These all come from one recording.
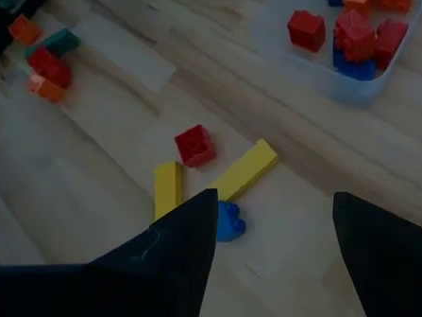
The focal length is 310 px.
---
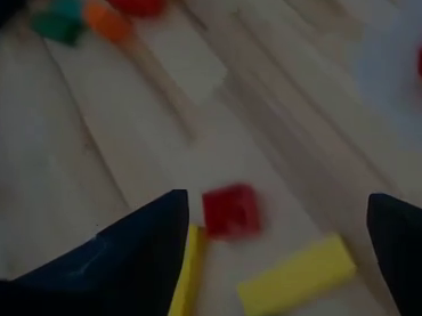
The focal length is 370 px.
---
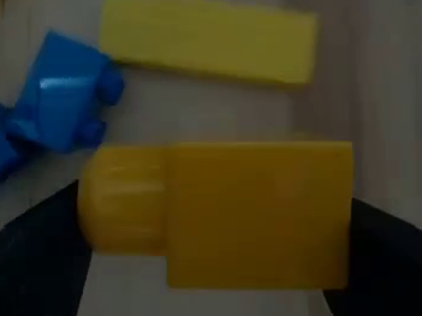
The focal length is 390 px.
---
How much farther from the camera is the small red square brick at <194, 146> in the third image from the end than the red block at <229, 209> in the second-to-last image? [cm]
7.5

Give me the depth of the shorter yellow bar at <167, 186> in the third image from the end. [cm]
31.2

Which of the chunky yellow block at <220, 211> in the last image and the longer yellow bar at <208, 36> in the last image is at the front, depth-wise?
chunky yellow block

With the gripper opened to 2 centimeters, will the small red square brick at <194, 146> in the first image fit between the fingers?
No

